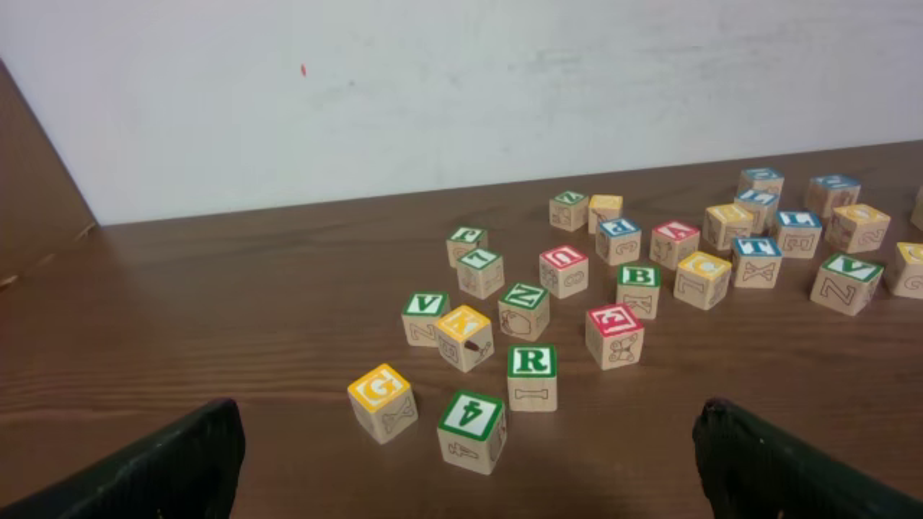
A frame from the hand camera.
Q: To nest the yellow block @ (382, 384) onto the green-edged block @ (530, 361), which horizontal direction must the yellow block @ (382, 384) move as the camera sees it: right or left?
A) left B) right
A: B)
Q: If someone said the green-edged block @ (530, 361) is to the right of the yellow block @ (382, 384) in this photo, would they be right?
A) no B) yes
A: B)
